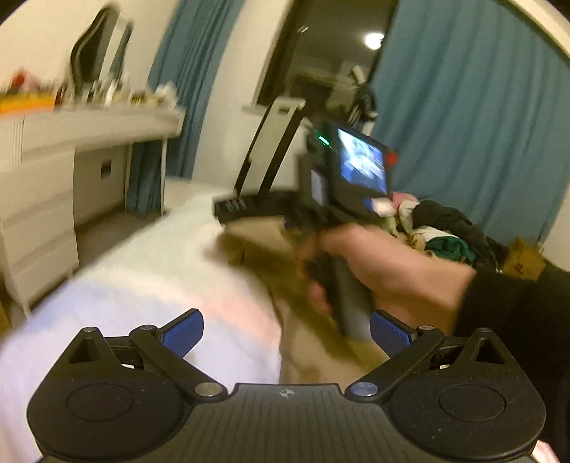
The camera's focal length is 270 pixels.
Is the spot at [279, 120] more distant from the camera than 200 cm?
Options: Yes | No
No
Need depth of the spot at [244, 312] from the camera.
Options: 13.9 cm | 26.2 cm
26.2 cm
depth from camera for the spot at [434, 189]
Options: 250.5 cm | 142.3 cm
142.3 cm
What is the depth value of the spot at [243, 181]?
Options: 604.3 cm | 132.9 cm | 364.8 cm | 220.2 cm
132.9 cm
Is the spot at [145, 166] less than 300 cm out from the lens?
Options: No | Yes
Yes
